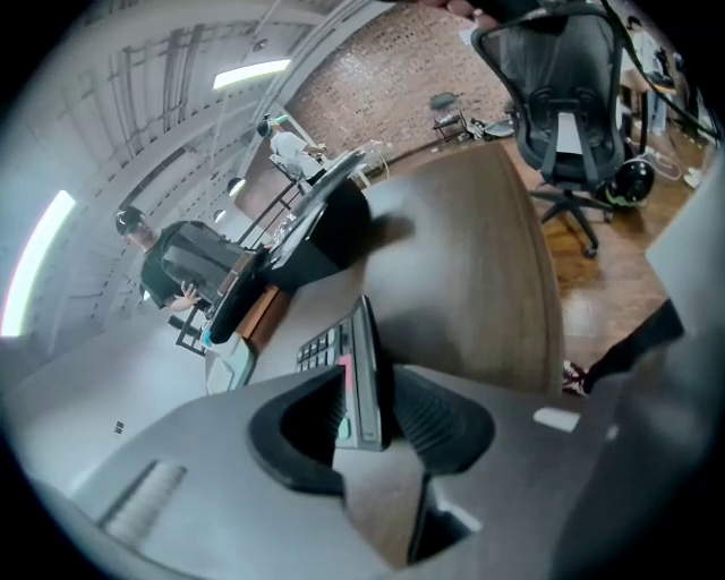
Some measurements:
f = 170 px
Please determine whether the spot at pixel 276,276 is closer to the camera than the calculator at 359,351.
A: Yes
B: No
B: No
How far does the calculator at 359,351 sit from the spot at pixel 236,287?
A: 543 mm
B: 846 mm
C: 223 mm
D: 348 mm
D: 348 mm
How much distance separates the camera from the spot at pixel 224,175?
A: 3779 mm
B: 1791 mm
A: 3779 mm
